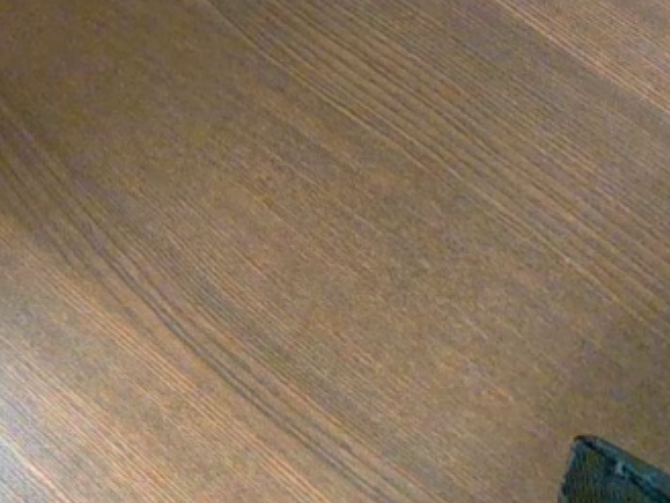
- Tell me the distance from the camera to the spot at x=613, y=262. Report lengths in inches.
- ~15 inches
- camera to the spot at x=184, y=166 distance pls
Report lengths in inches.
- ~15 inches
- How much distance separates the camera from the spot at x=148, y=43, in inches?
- ~15 inches
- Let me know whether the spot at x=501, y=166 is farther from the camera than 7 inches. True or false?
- true
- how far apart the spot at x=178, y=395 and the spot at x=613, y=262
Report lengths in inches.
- ~10 inches
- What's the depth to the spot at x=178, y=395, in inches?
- ~14 inches
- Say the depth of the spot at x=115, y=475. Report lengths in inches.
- ~14 inches
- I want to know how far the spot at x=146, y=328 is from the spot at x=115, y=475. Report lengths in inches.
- ~3 inches
